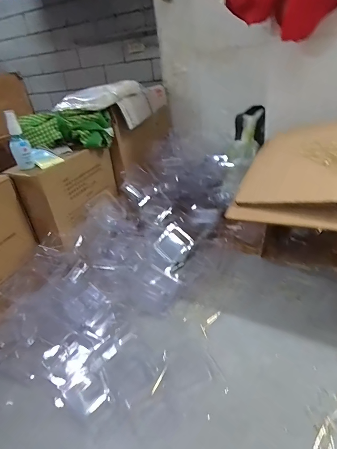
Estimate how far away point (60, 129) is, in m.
0.713
